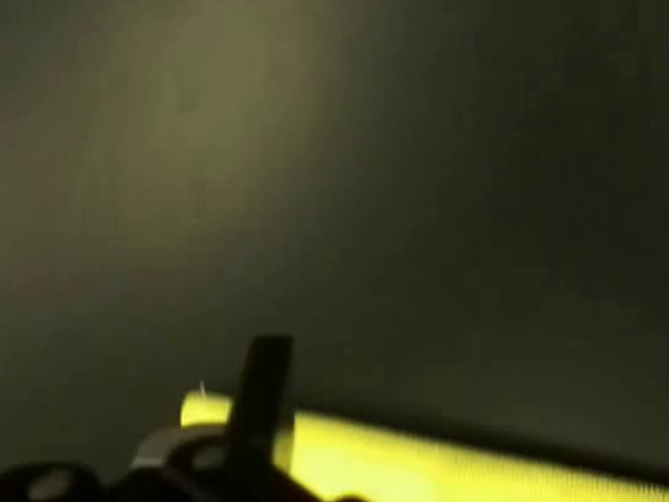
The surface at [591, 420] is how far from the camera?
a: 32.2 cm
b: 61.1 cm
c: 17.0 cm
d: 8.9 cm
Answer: a
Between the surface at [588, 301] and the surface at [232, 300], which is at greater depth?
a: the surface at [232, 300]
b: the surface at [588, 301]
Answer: a
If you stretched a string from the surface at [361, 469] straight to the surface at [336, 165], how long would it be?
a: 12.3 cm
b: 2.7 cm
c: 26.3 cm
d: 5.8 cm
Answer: a
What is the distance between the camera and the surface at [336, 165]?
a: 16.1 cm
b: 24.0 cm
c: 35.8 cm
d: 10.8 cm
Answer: c
